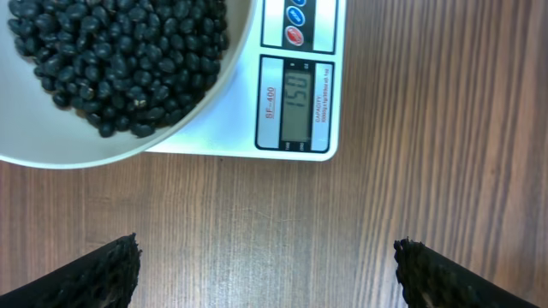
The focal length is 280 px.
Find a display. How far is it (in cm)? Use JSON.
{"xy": [295, 120], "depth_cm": 20.2}
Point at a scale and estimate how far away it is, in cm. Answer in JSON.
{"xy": [272, 118], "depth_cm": 19.9}
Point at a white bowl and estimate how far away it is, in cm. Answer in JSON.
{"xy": [50, 139], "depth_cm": 14.6}
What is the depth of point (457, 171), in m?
0.225
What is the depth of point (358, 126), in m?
0.221
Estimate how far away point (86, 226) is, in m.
0.217
